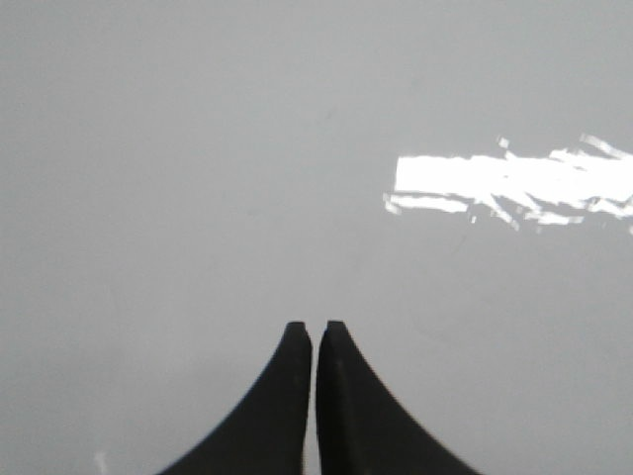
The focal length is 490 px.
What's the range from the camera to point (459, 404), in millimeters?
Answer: Roughly 225 mm.
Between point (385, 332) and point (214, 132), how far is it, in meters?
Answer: Looks like 0.151 m.
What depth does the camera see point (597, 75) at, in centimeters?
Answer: The camera is 28.9 cm from point (597, 75).
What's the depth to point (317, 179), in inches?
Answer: I'd say 10.8 in.
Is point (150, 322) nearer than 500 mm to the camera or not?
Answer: yes
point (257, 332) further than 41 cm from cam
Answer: no
